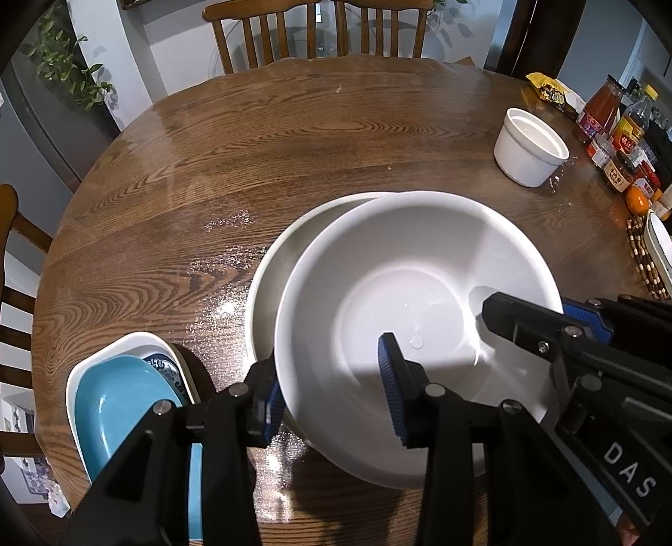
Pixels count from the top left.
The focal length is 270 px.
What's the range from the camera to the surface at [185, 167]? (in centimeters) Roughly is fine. 23 centimeters.
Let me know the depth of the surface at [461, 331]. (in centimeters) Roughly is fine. 12 centimeters.
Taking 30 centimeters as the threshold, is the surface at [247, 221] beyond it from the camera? No.
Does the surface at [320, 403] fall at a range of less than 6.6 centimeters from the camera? No.
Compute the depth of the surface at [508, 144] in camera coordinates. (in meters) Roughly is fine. 0.20 meters.
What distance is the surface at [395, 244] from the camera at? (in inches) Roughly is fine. 5 inches.
